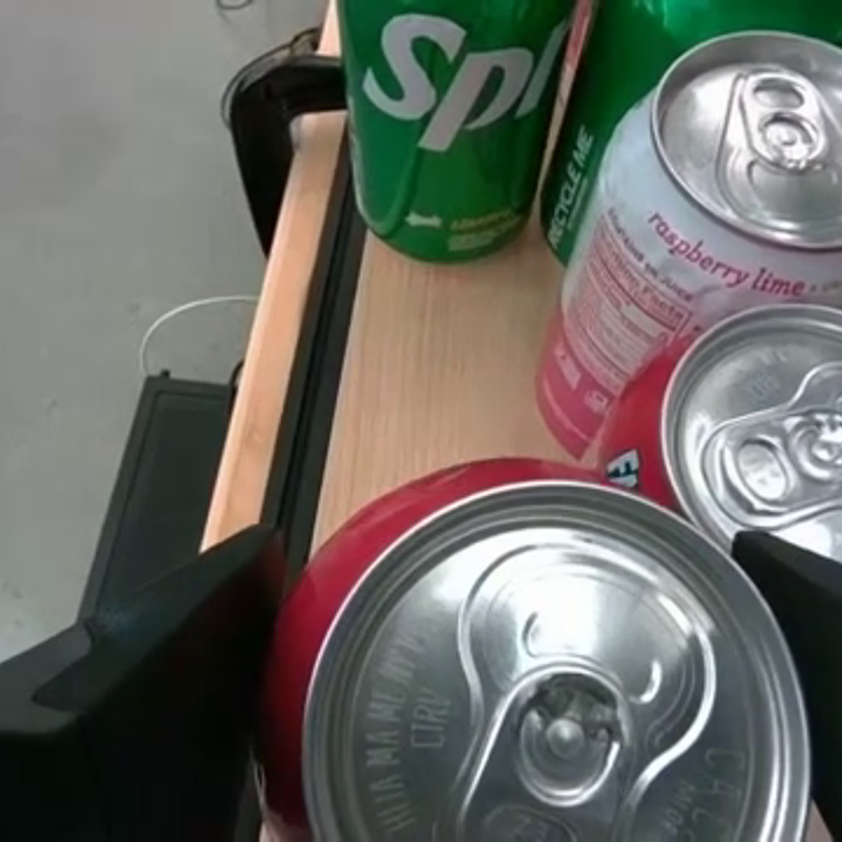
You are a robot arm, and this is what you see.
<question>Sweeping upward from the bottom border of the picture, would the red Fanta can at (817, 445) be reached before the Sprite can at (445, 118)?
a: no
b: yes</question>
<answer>b</answer>
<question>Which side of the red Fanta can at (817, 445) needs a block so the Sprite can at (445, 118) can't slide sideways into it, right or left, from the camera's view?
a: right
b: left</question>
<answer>b</answer>
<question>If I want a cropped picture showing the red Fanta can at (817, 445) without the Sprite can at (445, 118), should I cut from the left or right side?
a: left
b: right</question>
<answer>a</answer>
